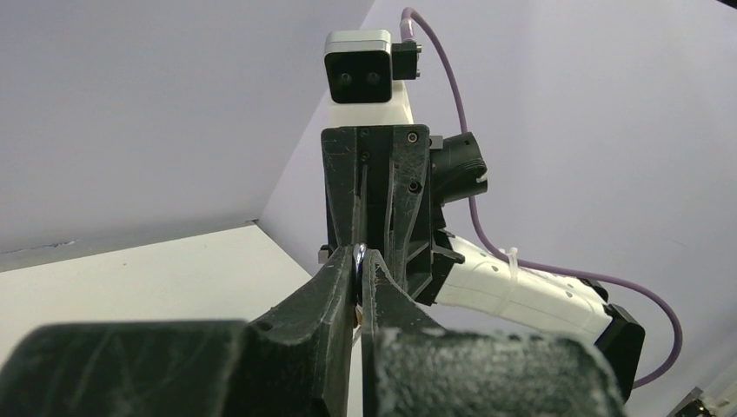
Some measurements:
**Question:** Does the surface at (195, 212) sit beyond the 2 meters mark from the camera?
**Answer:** No.

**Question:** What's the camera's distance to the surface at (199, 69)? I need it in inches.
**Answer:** 25 inches.

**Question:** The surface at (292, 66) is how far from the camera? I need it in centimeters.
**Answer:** 80 centimeters.

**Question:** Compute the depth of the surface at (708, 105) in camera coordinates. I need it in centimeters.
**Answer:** 64 centimeters.

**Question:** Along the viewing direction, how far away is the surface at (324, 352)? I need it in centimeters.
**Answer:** 6 centimeters.

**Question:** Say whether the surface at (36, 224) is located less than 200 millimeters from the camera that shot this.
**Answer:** No.

